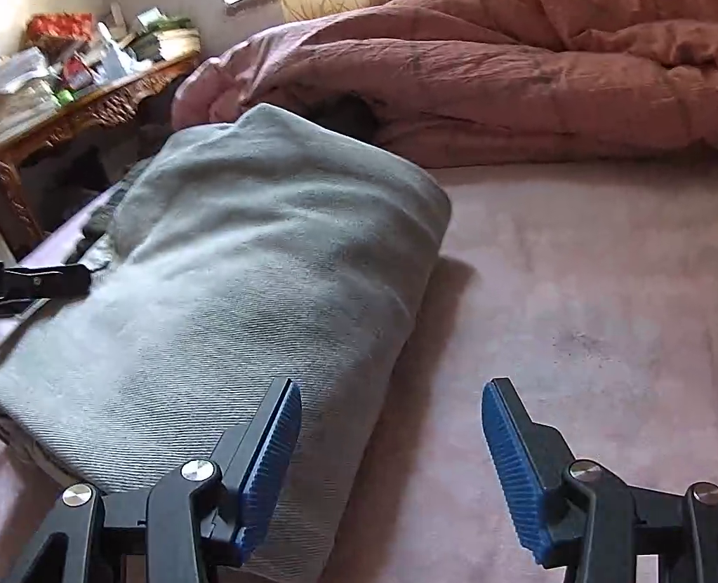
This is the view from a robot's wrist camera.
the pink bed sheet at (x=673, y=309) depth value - 18.9 cm
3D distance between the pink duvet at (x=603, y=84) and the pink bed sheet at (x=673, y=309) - 22.8 cm
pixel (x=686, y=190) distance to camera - 27.5 cm
